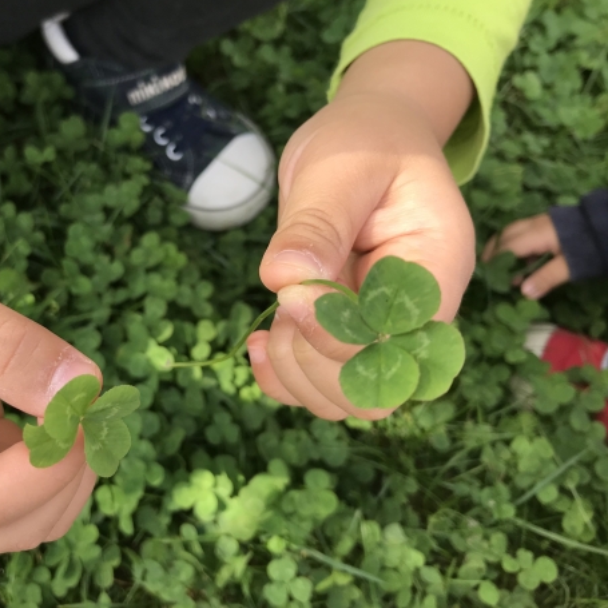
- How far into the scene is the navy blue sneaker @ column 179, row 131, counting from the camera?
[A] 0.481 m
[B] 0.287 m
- [A]
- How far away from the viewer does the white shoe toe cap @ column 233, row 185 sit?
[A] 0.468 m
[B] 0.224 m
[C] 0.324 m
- [A]
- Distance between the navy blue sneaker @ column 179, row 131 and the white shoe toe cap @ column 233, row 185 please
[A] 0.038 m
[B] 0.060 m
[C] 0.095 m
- [A]
